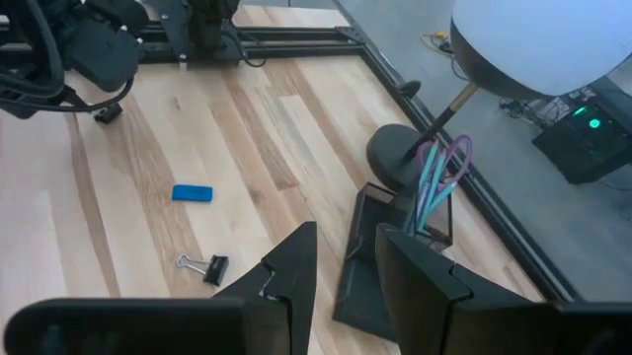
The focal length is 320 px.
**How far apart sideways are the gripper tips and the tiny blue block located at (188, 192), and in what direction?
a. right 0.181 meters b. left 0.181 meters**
b

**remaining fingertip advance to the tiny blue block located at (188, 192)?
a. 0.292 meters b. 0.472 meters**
a

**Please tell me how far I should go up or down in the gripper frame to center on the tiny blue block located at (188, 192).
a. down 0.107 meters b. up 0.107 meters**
a

